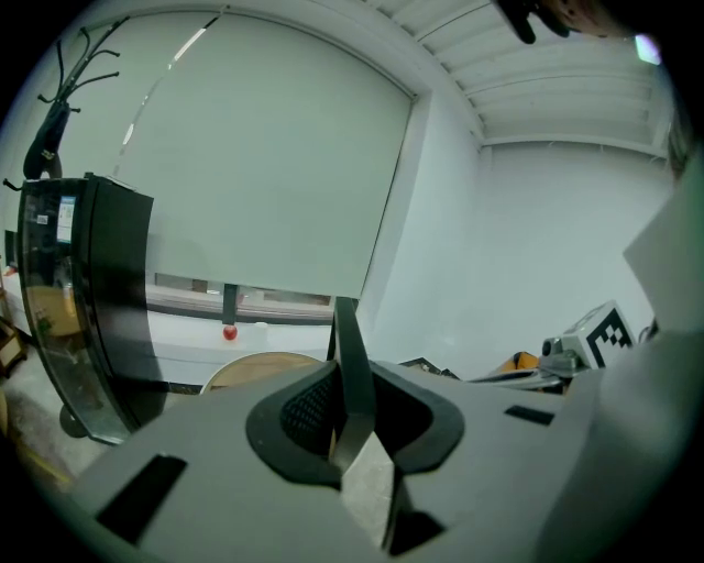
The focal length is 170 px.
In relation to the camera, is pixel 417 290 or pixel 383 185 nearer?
pixel 383 185

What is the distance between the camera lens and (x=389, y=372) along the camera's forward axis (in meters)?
0.09

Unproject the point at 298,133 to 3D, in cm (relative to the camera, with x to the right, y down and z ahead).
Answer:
(-30.6, -84.0, 73.8)

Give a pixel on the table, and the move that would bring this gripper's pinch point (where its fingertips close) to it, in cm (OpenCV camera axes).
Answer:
(259, 368), offset (-44.5, 36.2, 55.4)

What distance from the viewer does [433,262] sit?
1315 mm

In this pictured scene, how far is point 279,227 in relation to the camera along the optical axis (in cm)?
85.6

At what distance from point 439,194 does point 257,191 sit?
4.197ft

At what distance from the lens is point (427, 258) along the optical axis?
125.6 centimetres

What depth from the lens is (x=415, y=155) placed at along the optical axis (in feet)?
3.29

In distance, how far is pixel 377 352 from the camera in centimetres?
127.5

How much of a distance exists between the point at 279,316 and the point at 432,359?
1670mm

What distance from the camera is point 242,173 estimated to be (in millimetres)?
674

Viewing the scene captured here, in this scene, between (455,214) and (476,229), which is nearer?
(455,214)

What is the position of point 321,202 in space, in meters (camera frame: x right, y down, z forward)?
(-0.183, -0.467, 0.934)

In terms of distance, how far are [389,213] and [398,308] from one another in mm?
716

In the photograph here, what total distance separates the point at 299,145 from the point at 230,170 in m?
0.40

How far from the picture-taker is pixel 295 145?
75.6 centimetres

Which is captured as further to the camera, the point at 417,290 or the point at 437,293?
the point at 437,293
